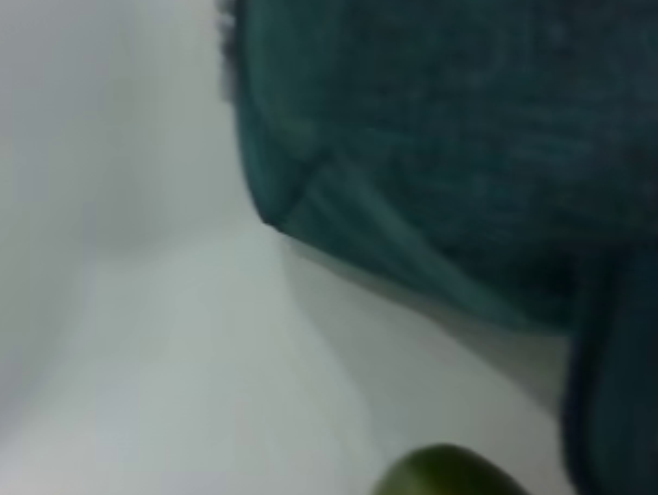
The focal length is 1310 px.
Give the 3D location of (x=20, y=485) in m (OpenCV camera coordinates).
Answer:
(-0.076, 0.059, 0.319)

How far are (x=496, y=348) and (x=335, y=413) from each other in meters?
0.043

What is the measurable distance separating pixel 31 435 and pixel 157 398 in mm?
33

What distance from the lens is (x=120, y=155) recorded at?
1.199ft

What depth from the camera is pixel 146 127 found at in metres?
0.369

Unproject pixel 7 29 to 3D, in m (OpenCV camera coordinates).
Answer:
(-0.096, -0.065, 0.392)

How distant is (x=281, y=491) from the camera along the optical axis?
0.312m

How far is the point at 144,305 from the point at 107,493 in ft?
0.170

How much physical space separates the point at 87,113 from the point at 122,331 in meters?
0.071

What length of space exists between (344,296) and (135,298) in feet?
0.180

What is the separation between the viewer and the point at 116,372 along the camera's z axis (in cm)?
33.2

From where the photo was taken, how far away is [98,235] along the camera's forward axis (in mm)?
352

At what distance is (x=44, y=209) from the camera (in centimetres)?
35.8

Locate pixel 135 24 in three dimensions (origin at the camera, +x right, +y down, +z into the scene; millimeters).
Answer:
(-57, -65, 388)

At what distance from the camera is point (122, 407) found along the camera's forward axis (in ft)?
1.072

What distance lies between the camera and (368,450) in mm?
315

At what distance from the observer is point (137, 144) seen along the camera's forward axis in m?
0.367

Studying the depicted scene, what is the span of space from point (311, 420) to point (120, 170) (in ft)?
0.306
